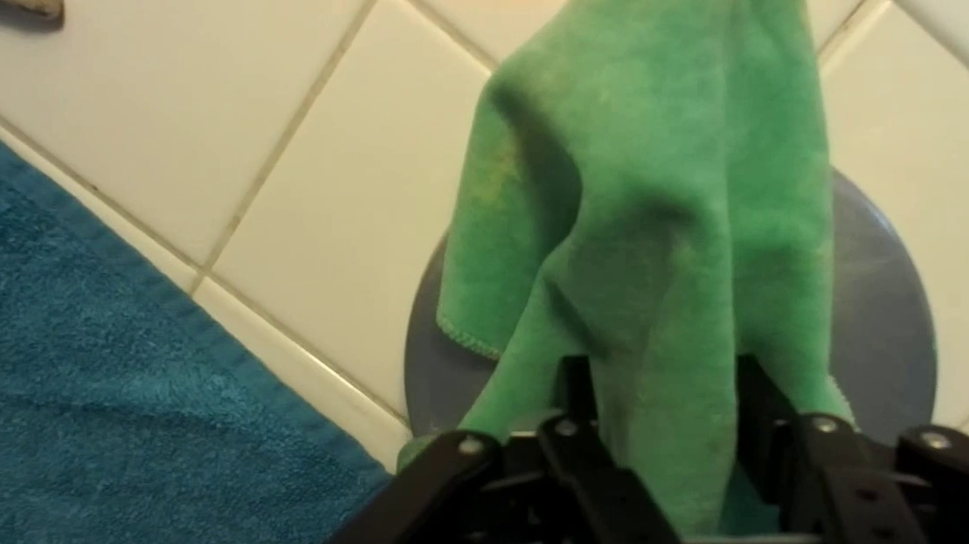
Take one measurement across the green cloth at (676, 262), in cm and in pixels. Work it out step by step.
Physical size ≈ 10.3 cm
Edge pixels: (442, 284), (833, 249)
Apparent size = √((833 − 442)² + (284 − 249)²) = 393 px
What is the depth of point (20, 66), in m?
0.207
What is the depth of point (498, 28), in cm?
19.0
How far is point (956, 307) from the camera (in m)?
0.196
